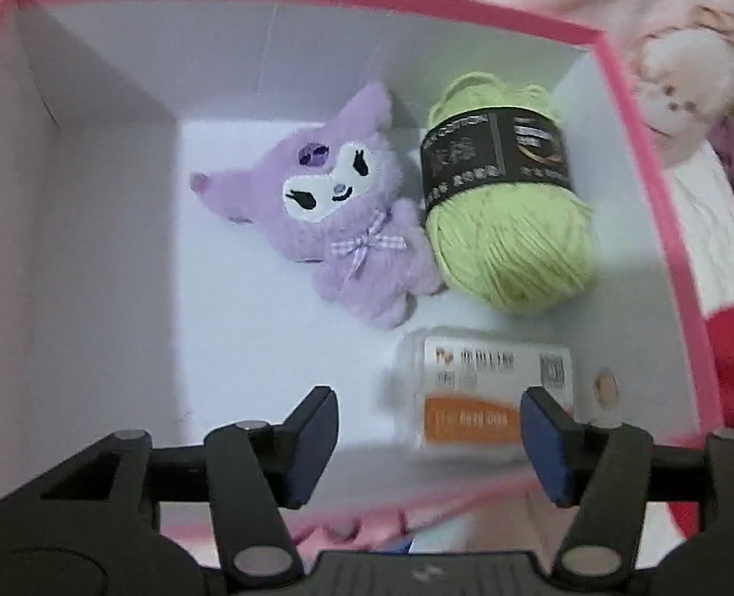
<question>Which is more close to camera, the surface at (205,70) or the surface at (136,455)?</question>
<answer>The surface at (136,455).</answer>
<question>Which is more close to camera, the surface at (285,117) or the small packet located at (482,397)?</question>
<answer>The small packet located at (482,397).</answer>
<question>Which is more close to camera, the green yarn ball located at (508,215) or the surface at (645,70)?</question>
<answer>The green yarn ball located at (508,215).</answer>
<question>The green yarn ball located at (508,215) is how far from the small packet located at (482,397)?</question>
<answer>About 8.3 centimeters.</answer>
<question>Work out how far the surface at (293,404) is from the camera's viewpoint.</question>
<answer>About 26.0 centimeters.</answer>
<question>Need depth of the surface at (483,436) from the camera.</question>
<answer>About 24.7 centimeters.</answer>
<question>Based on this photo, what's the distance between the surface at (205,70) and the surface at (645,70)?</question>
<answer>About 24.9 centimeters.</answer>
